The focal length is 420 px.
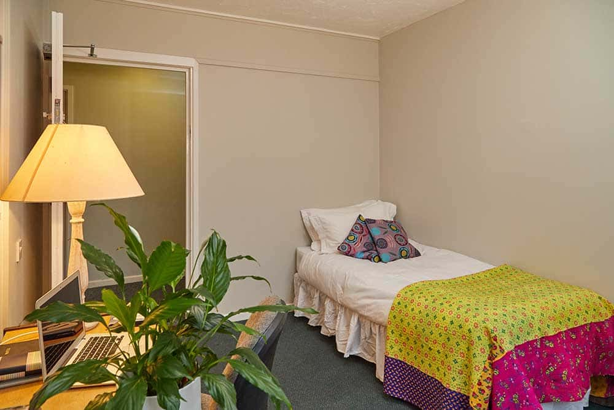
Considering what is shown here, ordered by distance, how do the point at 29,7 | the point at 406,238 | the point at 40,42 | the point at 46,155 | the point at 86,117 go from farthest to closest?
1. the point at 86,117
2. the point at 406,238
3. the point at 40,42
4. the point at 29,7
5. the point at 46,155

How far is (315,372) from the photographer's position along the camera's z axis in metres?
2.75

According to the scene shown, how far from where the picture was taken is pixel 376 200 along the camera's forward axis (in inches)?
163

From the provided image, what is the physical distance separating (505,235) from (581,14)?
1451 millimetres

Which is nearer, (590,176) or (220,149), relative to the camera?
(590,176)

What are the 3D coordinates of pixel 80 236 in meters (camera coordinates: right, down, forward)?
(-1.02, 0.14, 1.89)

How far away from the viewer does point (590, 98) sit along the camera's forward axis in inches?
96.4

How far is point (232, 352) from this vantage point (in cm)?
88

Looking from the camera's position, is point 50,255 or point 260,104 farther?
point 260,104

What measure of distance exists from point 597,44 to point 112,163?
268cm

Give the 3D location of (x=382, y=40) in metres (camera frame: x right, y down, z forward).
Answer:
(0.74, -1.61, 4.09)

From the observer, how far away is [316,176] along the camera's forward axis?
12.9 feet

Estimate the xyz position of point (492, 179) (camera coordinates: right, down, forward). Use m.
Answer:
(1.36, -0.19, 3.06)

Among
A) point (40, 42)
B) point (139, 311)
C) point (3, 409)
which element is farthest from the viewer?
point (40, 42)

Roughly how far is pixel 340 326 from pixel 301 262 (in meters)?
0.76

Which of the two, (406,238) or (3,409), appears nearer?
(3,409)

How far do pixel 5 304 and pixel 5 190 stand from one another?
0.52 m

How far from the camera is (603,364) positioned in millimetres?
2301

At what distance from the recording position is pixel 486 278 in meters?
2.70

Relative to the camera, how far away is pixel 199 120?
343 cm

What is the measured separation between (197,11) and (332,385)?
117 inches

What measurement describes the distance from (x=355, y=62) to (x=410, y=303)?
8.36 feet

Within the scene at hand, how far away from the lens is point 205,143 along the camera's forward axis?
11.3 feet
